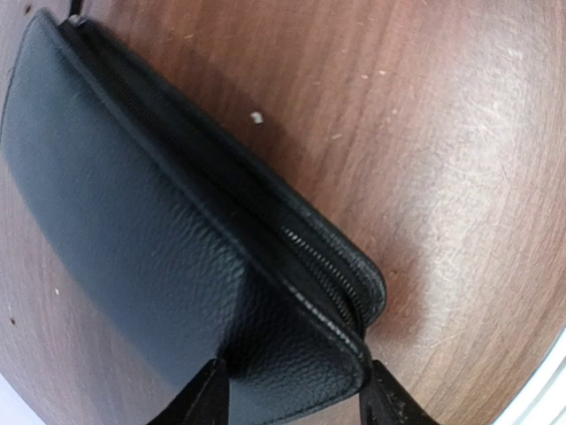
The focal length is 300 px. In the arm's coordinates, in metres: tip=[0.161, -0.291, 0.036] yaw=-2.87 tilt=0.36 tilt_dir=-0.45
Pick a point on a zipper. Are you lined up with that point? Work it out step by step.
Zipper: at (331, 279)
Where the gripper would land: (293, 375)
Gap right in the picture ≈ 0.010 m
Gap up in the picture ≈ 0.036 m
Picture right, in the arm's axes = (cos(yaw), sin(yaw)) = (cos(-2.87), sin(-2.87)) = (-0.963, -0.268)
Picture up, in the arm's axes = (-sin(yaw), cos(yaw)) = (0.268, -0.963)
Move = gap right × picture right + gap up × picture up = 0.010 × (-0.963, -0.268) + 0.036 × (0.268, -0.963) = (0.000, -0.037) m
Goal = tip + move = (0.161, -0.291) + (0.000, -0.037) = (0.161, -0.328) m
Distance to move = √(0.000² + (-0.037)²) = 0.037 m
Lined up (within 0.02 m)? 0.037 ≥ 0.02, so no
